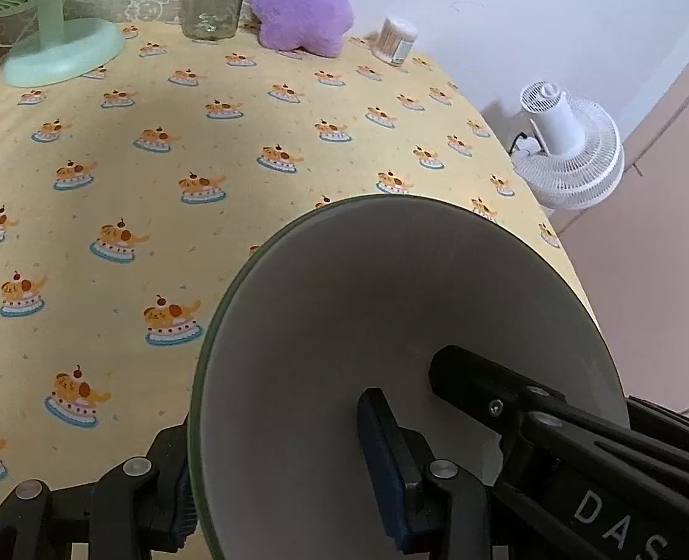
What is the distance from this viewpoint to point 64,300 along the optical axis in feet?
0.661

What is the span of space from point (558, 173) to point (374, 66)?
17.93 inches

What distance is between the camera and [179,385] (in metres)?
0.207

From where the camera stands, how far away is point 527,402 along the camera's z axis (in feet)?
0.283

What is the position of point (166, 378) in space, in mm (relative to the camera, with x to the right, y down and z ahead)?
(-108, 60, 207)

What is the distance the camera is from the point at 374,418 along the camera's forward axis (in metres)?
0.101

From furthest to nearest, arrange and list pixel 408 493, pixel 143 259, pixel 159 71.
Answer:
pixel 159 71 → pixel 143 259 → pixel 408 493

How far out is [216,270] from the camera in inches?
10.02

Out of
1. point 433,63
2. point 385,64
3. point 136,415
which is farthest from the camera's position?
point 433,63

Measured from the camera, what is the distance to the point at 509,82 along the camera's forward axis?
73.6cm

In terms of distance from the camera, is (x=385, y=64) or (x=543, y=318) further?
(x=385, y=64)

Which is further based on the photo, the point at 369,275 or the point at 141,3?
the point at 141,3

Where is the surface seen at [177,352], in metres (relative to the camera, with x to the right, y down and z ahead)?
(-0.104, 0.045, 0.217)

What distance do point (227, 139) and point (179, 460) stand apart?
12.40 inches

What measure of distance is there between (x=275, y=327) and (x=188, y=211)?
0.221 metres

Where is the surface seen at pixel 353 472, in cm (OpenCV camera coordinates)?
(0.4, 5.8, 10.4)

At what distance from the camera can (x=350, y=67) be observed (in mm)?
479

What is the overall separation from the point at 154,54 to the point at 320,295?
45.0 centimetres

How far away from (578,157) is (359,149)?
57.4cm

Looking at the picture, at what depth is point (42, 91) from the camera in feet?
0.923

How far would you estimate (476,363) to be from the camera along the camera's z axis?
11.5 cm

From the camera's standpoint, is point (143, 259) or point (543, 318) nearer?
point (543, 318)

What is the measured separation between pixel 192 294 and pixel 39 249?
128 mm
